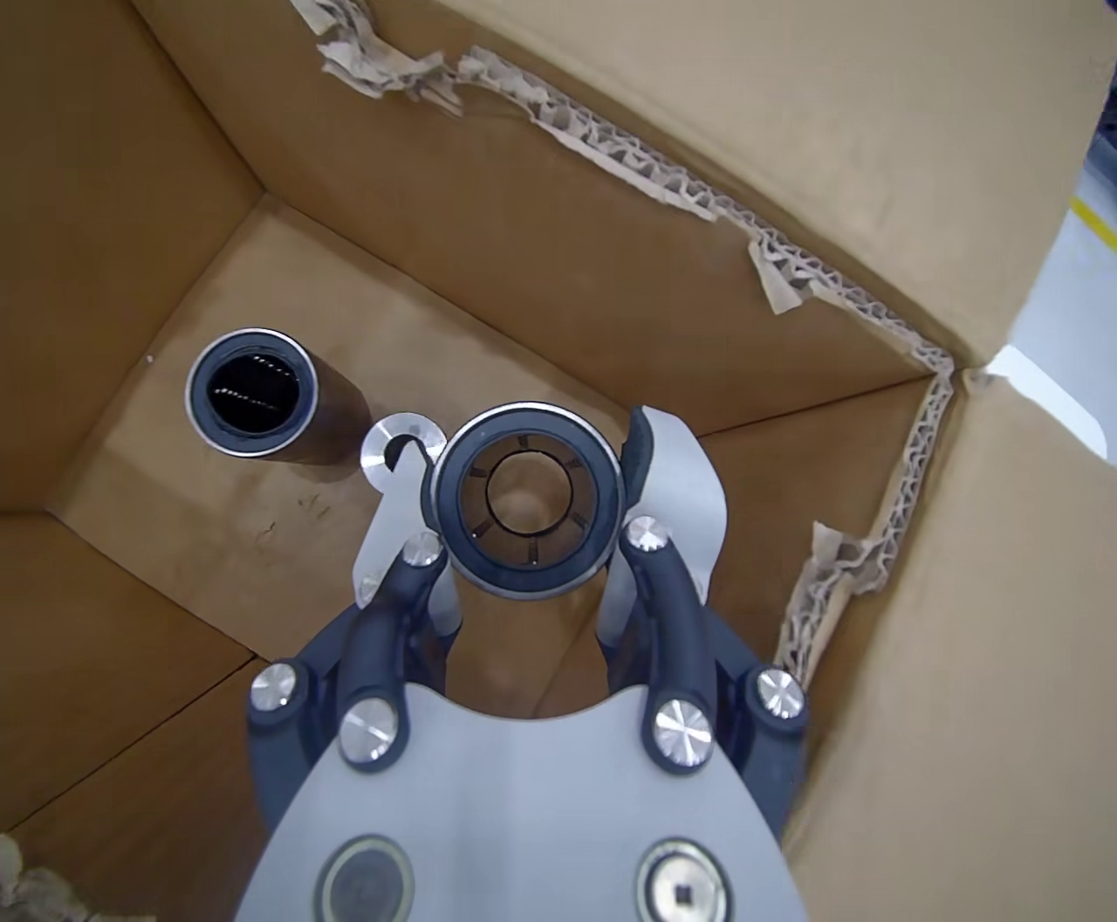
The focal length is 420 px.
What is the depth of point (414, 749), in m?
0.054
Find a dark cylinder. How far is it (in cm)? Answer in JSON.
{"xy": [262, 395], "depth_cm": 16.9}
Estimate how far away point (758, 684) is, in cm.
6.6
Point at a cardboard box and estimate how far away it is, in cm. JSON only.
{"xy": [773, 229], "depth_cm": 9.4}
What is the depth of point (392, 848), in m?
0.045
